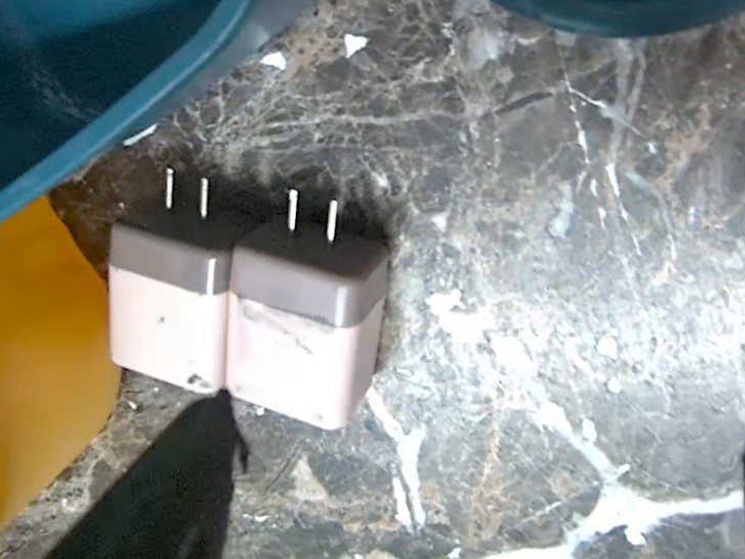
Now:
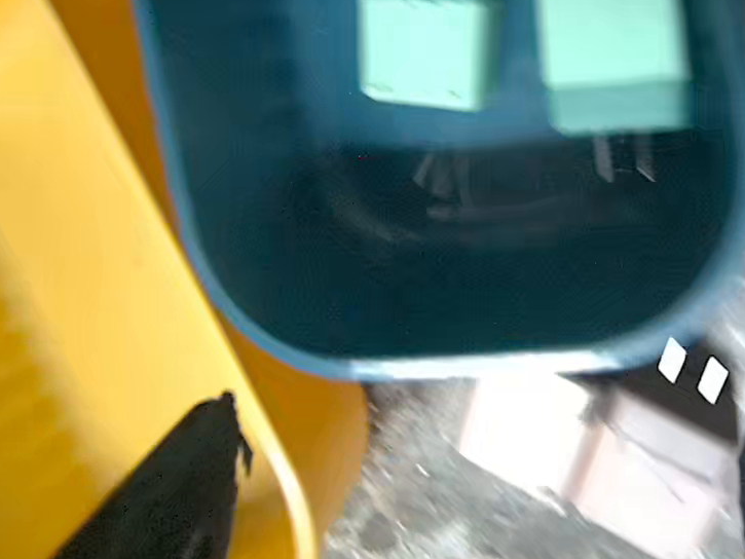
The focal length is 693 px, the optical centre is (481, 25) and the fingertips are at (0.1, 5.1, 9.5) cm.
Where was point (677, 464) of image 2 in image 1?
[297, 312]
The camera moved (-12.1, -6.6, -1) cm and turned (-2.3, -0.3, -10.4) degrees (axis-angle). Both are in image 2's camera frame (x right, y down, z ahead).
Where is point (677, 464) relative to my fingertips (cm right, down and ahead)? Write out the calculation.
Match in image 1: (297, 312)
Lens distortion: small
Corrected for the turn = (297, 312) rotated by (2.3, 0.3, 10.4) degrees = (258, 243)
Disparity in x = 258 - 677 = -419 px
Pixels from centre = 258 - 481 = -223 px
Depth = (focal length × move right - pixels from centre × move ahead) / disparity = (693 × (-12.1) - (-223) × (-1)) / (-419) = (-8385.3 - 223) / (-419) = -8608.3 / (-419) = 20.5 cm
Right of the camera ≈ 5.8 cm
Down from the camera ≈ 12.1 cm
Offset = (right, down, depth) - fingertips = (5.8, 12.1, 20.5) - (0.1, 5.1, 9.5) = (5.7, 7.0, 11.0) cm
If I closed now, would that point be between the fingertips? no
